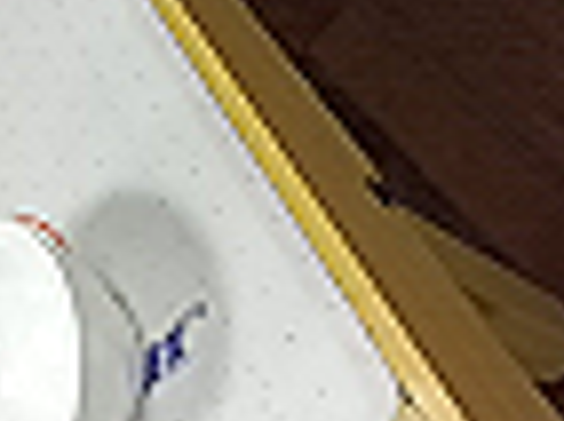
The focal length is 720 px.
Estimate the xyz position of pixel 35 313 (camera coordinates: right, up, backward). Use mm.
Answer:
(-138, -58, -397)

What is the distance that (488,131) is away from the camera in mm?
1055

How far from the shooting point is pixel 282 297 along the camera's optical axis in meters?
0.331

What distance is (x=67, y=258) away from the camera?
32.5cm

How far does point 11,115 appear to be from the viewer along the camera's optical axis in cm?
46.6

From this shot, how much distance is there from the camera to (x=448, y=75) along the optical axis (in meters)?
1.093

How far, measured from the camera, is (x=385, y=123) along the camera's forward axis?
1.140 m

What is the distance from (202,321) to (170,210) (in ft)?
0.204

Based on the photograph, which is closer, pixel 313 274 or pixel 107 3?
pixel 313 274

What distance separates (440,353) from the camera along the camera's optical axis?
300 millimetres

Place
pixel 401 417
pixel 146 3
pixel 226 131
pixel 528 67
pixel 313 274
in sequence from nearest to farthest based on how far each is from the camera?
pixel 401 417 → pixel 313 274 → pixel 226 131 → pixel 146 3 → pixel 528 67

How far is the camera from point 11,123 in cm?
46.5

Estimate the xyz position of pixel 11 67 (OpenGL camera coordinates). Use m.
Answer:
(-0.186, 0.099, -0.475)

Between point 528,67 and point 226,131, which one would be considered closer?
point 226,131

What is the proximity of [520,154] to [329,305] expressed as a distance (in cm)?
78.4

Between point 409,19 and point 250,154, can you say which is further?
point 409,19

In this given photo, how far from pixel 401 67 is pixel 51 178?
80.4 cm

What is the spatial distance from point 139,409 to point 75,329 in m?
0.086

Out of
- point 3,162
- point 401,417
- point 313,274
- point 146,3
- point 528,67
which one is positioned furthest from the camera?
point 528,67

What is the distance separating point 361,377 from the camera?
0.999 ft

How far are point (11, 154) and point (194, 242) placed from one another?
172 millimetres

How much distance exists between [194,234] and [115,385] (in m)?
0.083

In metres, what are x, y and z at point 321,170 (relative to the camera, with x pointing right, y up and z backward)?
(0.019, 0.020, -0.355)
